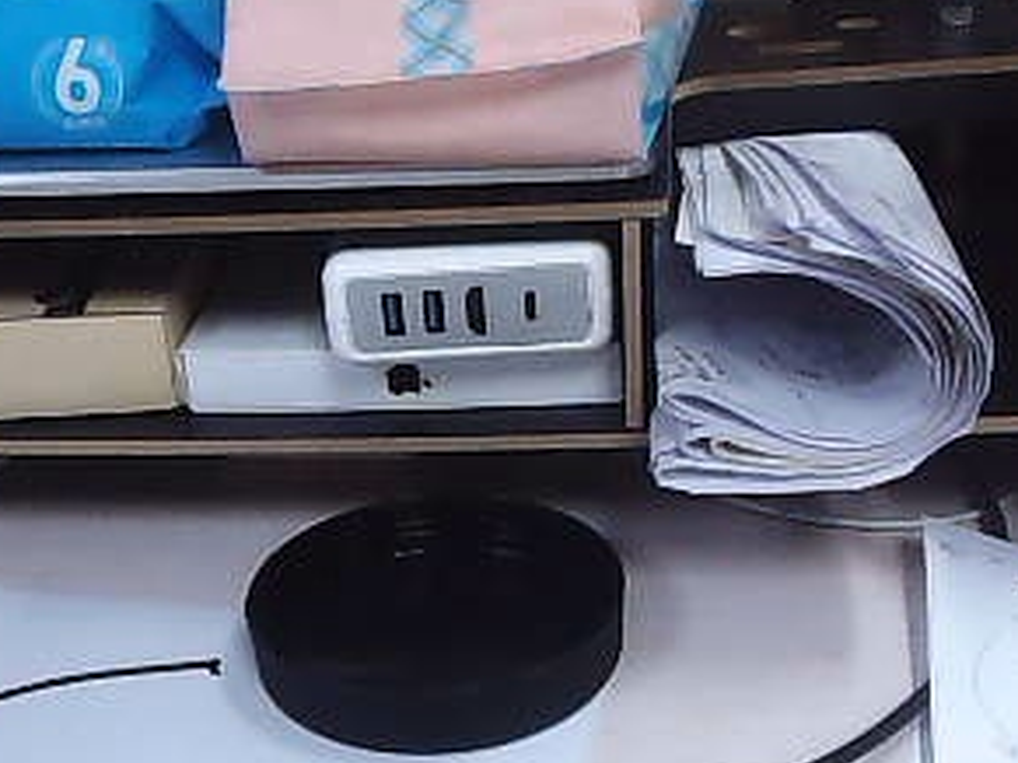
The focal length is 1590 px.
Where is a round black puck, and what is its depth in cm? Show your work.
Position in the image: (414, 624)
Edge pixels: (250, 624), (620, 624)
Apparent size = 620 - 250 = 370 px
Real size ≈ 9.7 cm
Distance from the camera = focal length * real size / apparent size = 1590 * 9.7 / 370 = 41.7 cm
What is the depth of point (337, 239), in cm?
43.3
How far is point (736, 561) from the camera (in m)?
0.45
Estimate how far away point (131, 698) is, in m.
0.42
